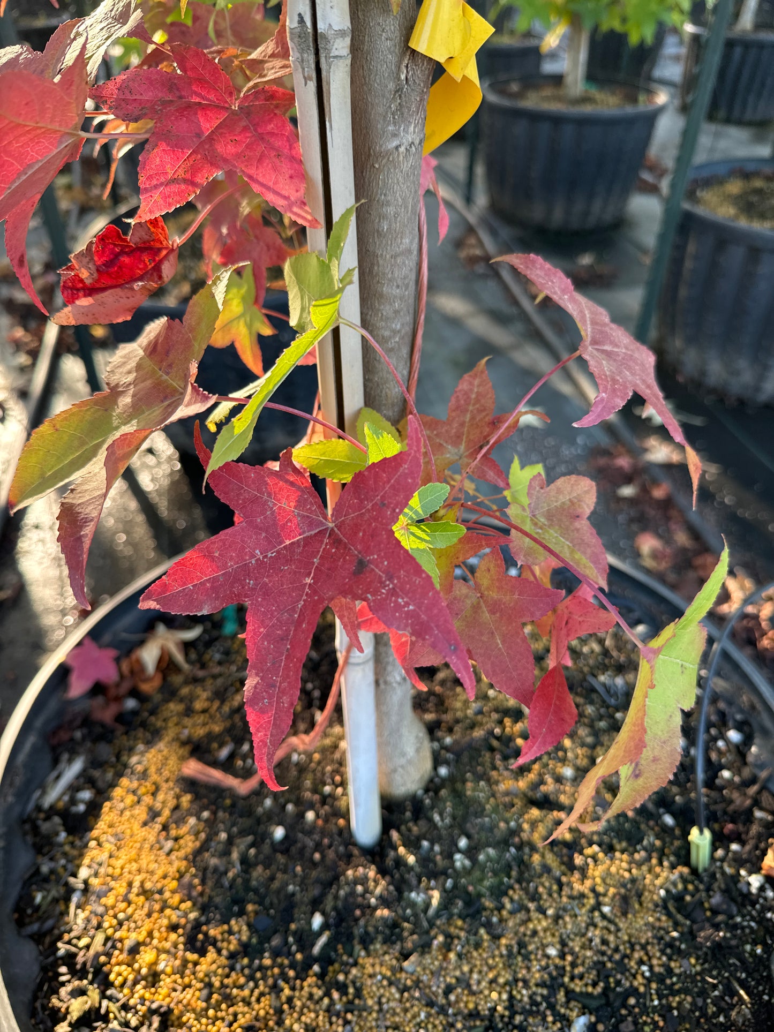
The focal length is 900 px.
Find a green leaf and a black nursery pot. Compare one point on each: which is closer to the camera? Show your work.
Green leaf: at (653, 711), depth: about 46.1 cm
Black nursery pot: at (563, 158), depth: about 179.3 cm
Comparison: 46.1 < 179.3
Answer: green leaf
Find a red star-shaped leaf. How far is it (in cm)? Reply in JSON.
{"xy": [308, 575], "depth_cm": 40.0}
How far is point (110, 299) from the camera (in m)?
0.43
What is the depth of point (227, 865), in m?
0.65
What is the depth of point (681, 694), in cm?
47.4
